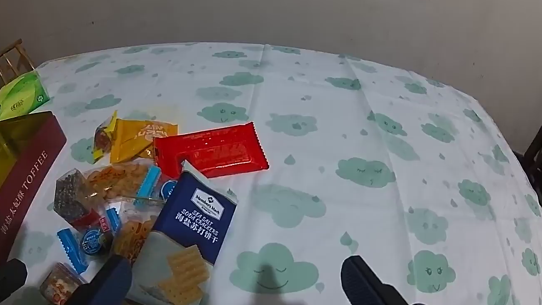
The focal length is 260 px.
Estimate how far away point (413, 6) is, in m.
0.74
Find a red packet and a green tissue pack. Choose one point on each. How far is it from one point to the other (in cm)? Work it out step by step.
Red packet: at (231, 149), depth: about 26.1 cm
Green tissue pack: at (24, 93), depth: about 35.4 cm
Gap in the image plane: about 43.8 cm
Depth gap = 35.4 - 26.1 = 9.3 cm
Total distance = sqrt(gap in the image plane^2 + depth gap^2) = sqrt(43.8^2 + 9.3^2) = 44.8 cm
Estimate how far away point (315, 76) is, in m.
0.40
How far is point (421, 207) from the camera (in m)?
0.22
